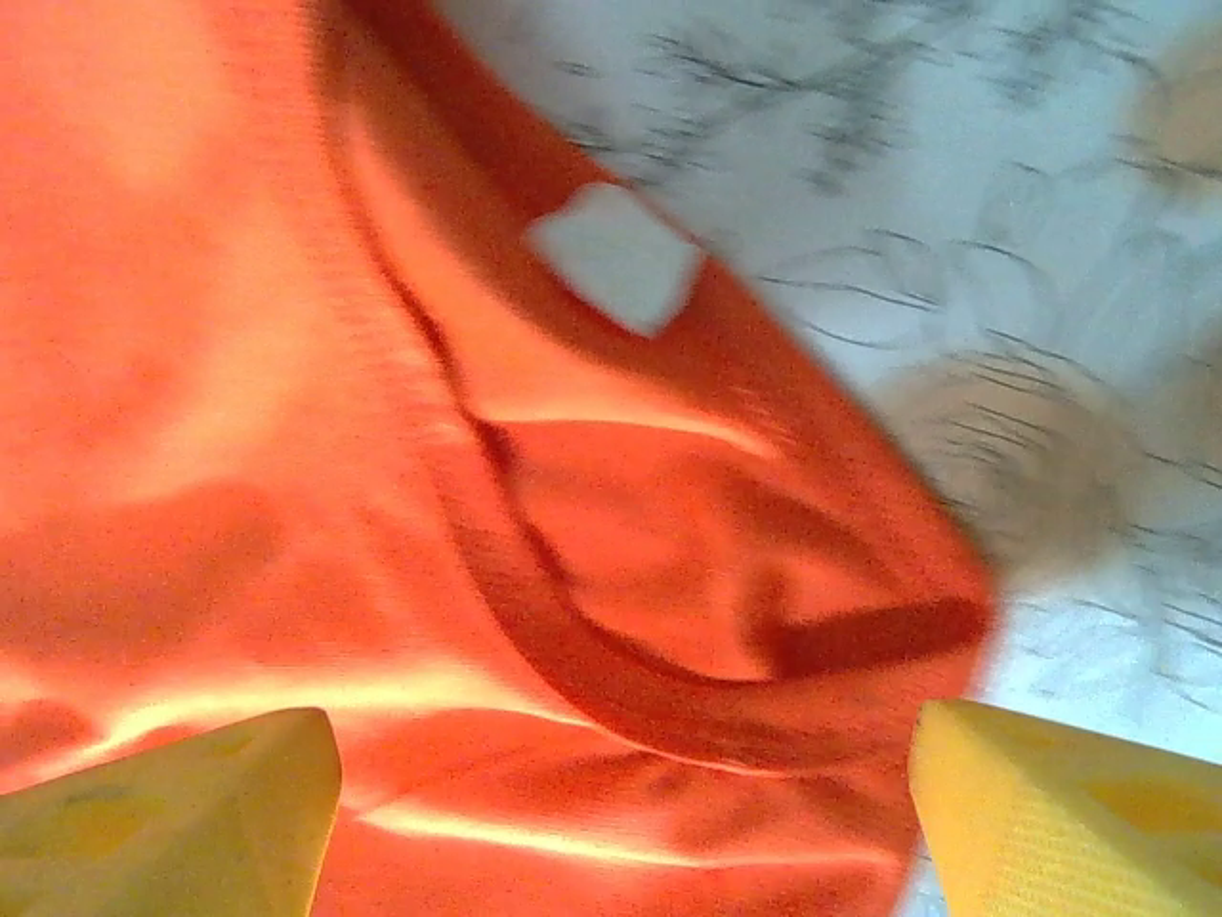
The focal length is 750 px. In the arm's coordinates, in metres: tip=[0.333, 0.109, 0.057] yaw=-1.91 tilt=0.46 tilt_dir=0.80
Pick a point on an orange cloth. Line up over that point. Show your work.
Orange cloth: at (617, 597)
Where the gripper would land: (722, 605)
Offset right in the image ≈ -0.021 m
Offset up in the image ≈ -0.001 m
Image right, in the arm's axes = (cos(yaw), sin(yaw)) = (cos(-1.91), sin(-1.91)) = (-0.333, -0.943)
Image up, in the arm's axes = (-sin(yaw), cos(yaw)) = (0.943, -0.333)
Move = offset right * image right + offset up * image up = -0.021 * (-0.333, -0.943) + (-0.001) * (0.943, -0.333) = (0.006, 0.020) m
New position = tip + move = (0.333, 0.109) + (0.006, 0.020) = (0.339, 0.129) m
Length of the move = sqrt(0.006^2 + 0.020^2) = 0.021 m
Already lined up (within 0.02 m)? 0.021 >= 0.02, so no
